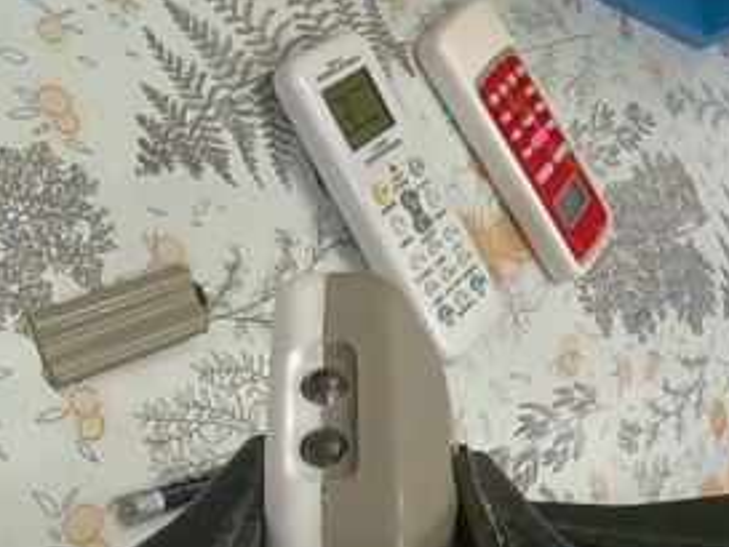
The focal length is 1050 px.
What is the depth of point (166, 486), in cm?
32.5
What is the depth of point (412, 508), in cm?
11.1
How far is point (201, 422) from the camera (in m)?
0.347
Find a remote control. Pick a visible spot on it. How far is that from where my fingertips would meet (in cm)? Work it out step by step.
Where the fingertips would meet: pixel (372, 470), depth: about 14.9 cm
Remote control: pixel (471, 60), depth: about 46.0 cm
Forward = object depth - fingertip depth = 46.0 - 14.9 = 31.1 cm
Right of the fingertips: about 4.0 cm
Down from the fingertips: about -14.2 cm
Total distance = sqrt(forward^2 + right^2 + down^2) = sqrt(31.1^2 + 4.0^2 + (-14.2)^2) = 34.4 cm
